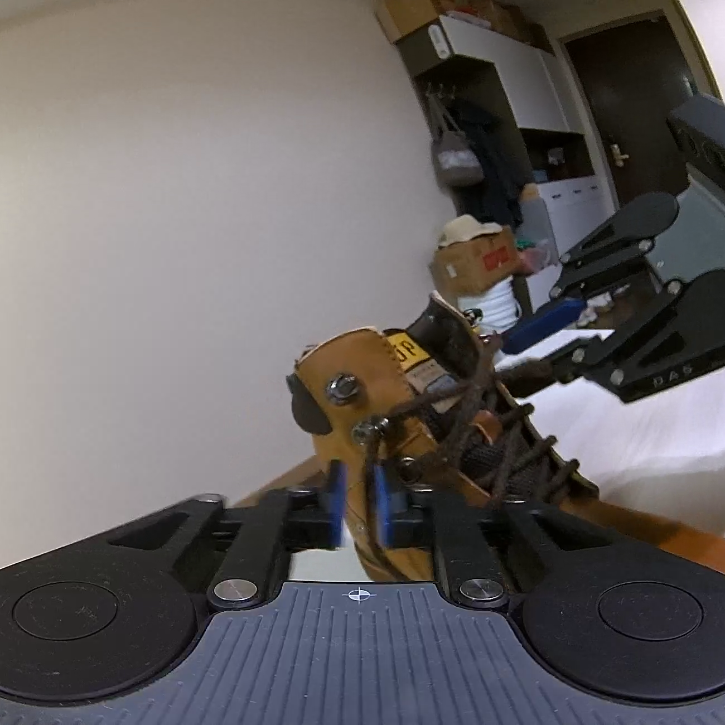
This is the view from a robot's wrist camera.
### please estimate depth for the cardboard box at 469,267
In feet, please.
7.1 ft

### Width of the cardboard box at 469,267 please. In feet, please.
0.9 ft

